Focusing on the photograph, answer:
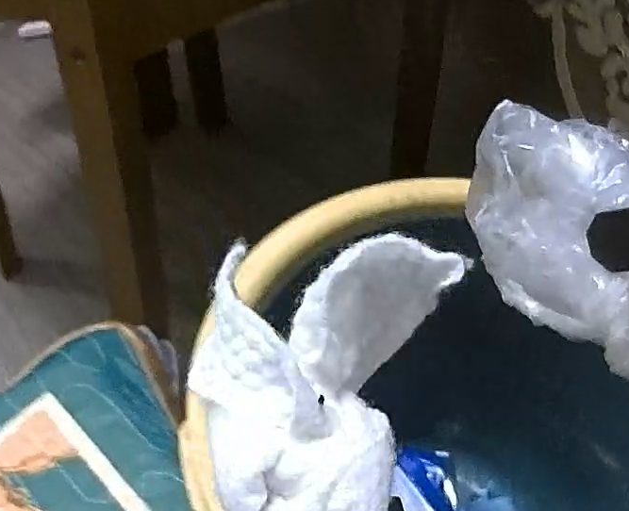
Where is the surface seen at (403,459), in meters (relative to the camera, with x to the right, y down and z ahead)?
(0.067, 0.152, 0.414)

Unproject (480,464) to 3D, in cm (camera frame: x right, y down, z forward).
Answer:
(13.2, 16.1, 42.1)

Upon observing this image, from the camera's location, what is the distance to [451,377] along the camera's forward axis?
0.399m

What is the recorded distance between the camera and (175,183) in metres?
0.768

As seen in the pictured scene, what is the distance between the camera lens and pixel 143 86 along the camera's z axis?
799 millimetres

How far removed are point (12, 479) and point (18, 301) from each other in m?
0.459

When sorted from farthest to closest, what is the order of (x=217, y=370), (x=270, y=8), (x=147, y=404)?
(x=270, y=8) > (x=147, y=404) > (x=217, y=370)

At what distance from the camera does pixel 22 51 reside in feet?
3.954

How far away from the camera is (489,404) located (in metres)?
0.398

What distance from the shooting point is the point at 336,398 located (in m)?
0.109

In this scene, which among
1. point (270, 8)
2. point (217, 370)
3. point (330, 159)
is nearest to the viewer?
point (217, 370)

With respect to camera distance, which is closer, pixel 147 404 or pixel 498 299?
pixel 147 404

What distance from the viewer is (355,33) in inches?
44.69

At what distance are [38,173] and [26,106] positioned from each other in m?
0.272

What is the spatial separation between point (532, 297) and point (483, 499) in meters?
0.287

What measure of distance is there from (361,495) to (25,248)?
27.74 inches

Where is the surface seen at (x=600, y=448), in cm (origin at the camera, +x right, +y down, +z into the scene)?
(18.4, 11.6, 32.4)

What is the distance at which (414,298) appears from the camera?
0.118m

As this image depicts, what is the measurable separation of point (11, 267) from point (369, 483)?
0.664 m

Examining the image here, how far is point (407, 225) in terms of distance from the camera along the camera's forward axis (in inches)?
12.32

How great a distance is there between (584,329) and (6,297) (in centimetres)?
64.8

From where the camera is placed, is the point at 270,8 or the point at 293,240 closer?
the point at 293,240

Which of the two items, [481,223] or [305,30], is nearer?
[481,223]
